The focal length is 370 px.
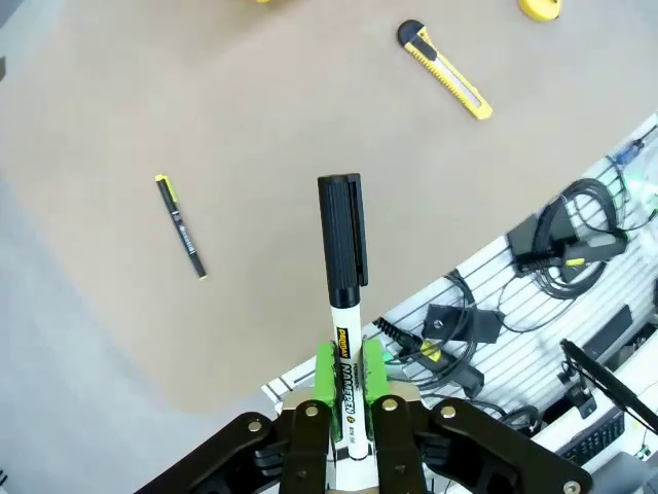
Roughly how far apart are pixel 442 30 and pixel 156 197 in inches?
15.41

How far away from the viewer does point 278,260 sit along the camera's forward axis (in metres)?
0.44

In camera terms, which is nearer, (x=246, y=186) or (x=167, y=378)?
(x=246, y=186)

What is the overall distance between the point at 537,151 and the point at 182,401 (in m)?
0.60

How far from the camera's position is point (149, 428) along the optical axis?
1.49 m

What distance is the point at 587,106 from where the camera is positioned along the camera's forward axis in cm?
39.5

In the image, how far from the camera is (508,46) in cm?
37.3

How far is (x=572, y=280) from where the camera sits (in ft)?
2.01

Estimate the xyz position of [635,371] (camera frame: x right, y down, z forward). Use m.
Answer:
(0.718, 0.279, 0.619)

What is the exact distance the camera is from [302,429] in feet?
0.32

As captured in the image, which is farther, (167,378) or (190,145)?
(167,378)

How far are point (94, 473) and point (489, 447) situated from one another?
2.45m

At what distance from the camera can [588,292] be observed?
630mm

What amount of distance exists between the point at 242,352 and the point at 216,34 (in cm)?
39.5

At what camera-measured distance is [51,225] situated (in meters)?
0.41

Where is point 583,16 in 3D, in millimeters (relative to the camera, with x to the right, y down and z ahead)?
(360, -329, 357)

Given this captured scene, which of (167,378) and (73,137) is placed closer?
(73,137)
